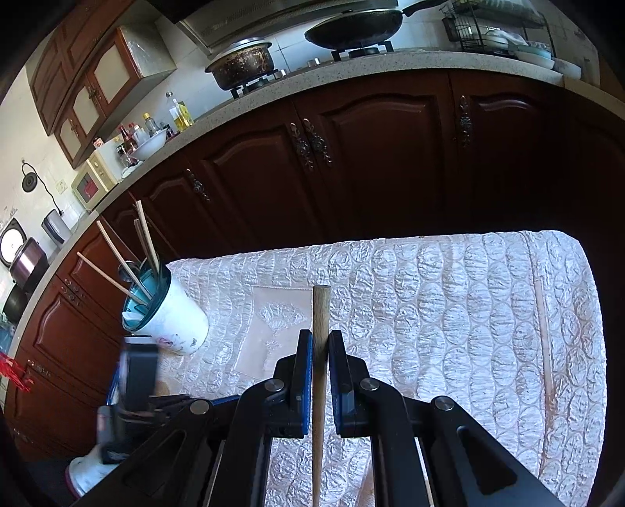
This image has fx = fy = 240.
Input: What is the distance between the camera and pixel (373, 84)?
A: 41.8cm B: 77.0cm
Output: A
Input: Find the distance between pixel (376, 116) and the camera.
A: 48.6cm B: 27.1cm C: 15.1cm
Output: A
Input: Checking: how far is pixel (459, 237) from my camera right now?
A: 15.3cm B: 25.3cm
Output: B
